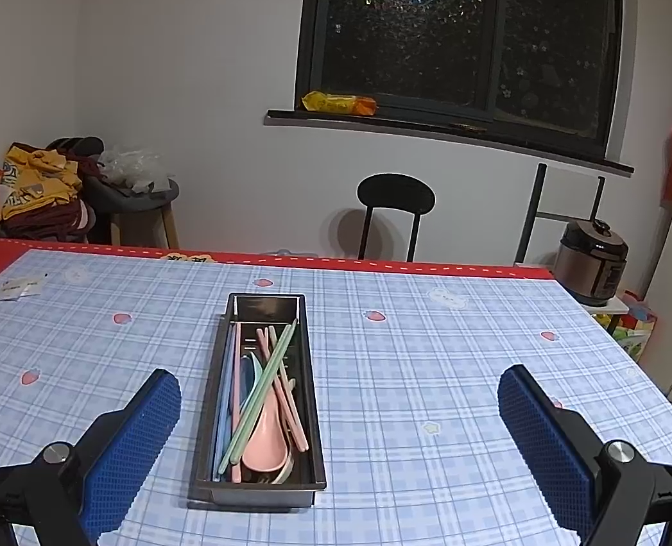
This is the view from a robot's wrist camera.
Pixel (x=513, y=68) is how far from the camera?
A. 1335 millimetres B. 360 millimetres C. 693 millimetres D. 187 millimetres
A
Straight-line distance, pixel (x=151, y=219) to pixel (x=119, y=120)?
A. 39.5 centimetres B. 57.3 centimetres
A
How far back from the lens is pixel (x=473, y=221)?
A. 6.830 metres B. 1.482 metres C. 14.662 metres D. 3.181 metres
B
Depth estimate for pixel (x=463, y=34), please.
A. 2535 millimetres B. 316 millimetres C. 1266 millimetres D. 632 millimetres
C
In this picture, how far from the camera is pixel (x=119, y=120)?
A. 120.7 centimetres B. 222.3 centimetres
A
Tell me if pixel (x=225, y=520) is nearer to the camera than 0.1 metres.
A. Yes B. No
B
